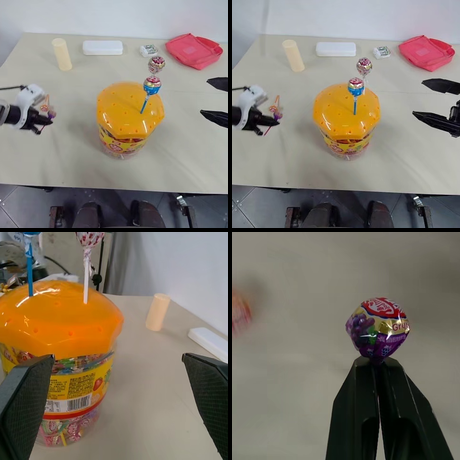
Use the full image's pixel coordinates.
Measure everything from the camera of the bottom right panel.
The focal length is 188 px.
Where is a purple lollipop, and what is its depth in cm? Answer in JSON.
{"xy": [377, 327], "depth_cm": 7.5}
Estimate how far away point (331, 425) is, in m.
0.059
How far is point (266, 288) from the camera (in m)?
0.176
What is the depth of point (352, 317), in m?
0.082
